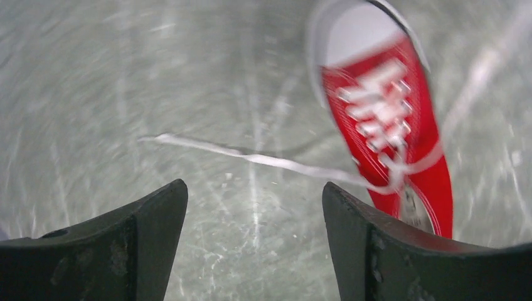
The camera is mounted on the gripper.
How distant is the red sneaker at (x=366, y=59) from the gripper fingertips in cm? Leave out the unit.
13.8
